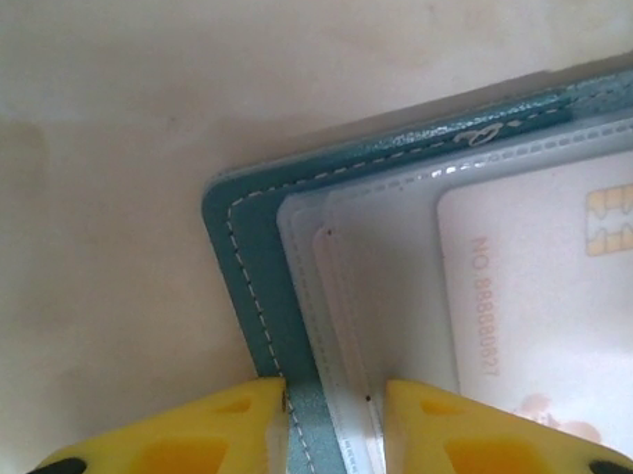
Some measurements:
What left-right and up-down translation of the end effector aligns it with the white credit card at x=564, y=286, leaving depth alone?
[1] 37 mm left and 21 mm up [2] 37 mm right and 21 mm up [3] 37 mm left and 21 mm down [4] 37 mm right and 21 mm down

[2] 37 mm right and 21 mm up

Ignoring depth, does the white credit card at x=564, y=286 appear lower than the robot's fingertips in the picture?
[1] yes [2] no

[2] no

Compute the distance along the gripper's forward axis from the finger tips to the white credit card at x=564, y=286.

6 mm

